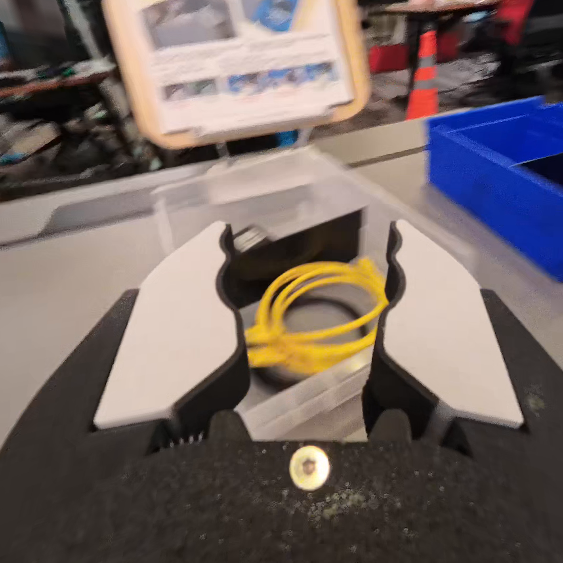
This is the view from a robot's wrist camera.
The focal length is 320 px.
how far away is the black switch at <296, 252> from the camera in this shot 346 millimetres.
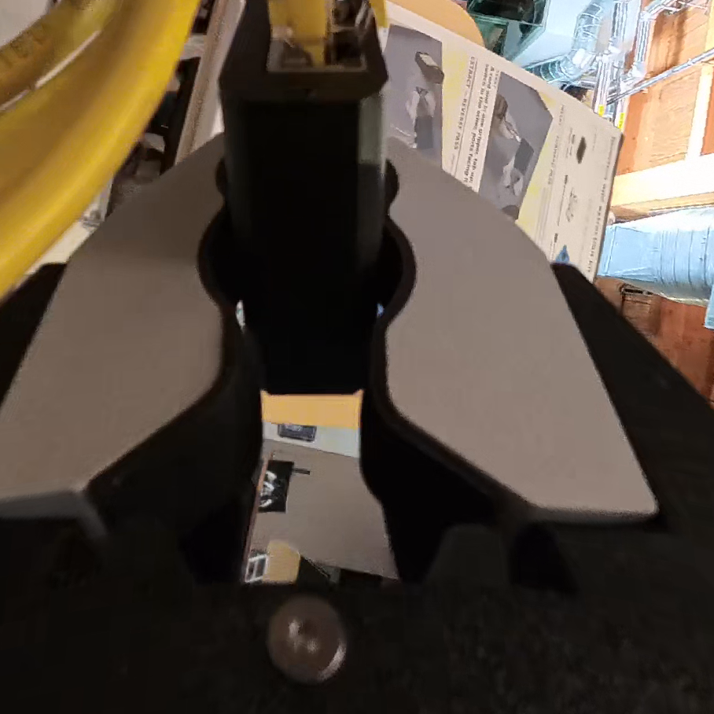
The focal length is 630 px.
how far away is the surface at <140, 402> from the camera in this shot 74 millimetres.
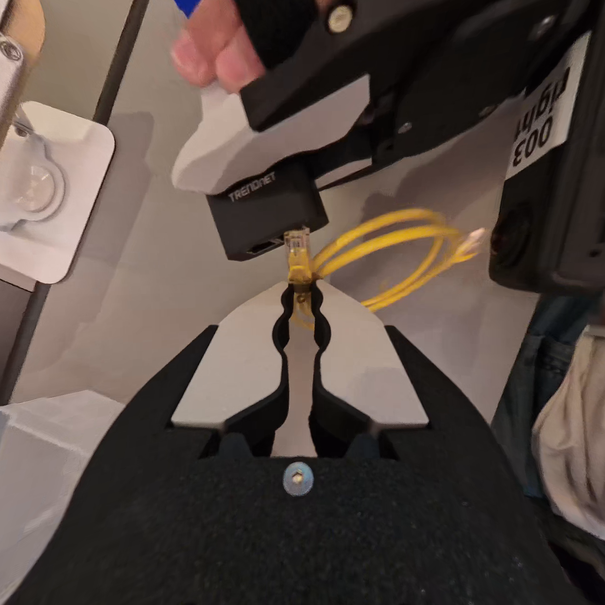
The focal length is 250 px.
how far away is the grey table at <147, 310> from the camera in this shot 330 millimetres.
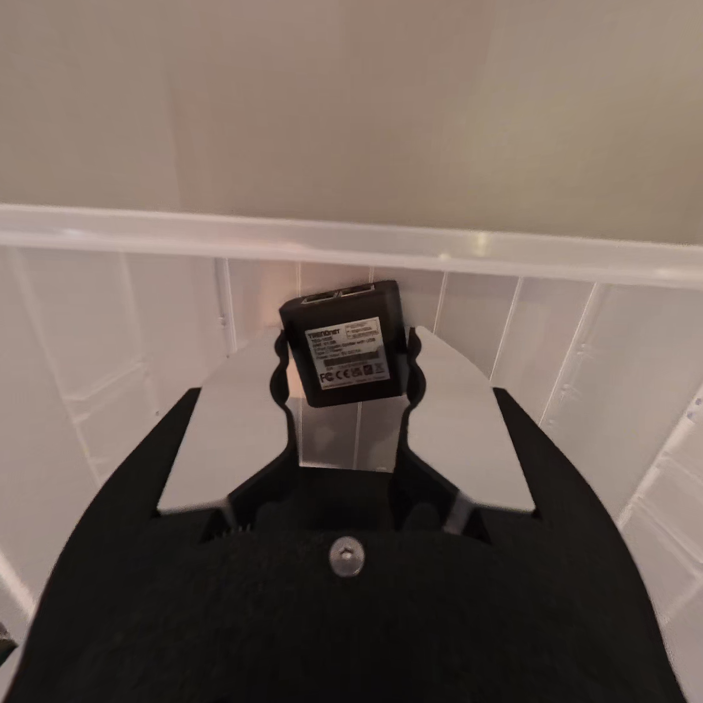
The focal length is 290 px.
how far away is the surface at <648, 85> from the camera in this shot 108 millimetres.
